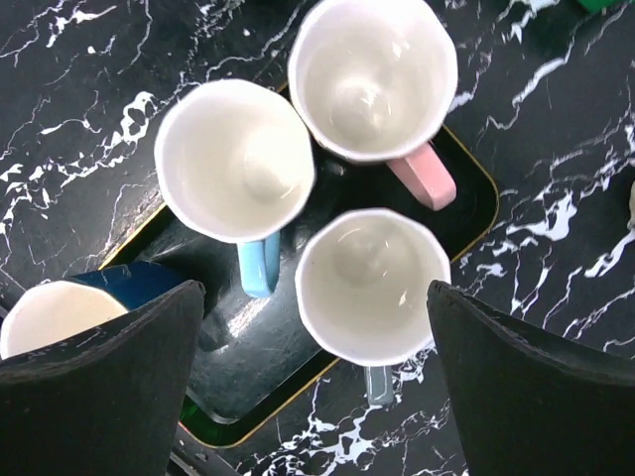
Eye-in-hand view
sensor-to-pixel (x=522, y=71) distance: 295 mm
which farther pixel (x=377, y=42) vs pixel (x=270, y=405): pixel (x=270, y=405)
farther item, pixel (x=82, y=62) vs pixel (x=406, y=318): pixel (x=82, y=62)
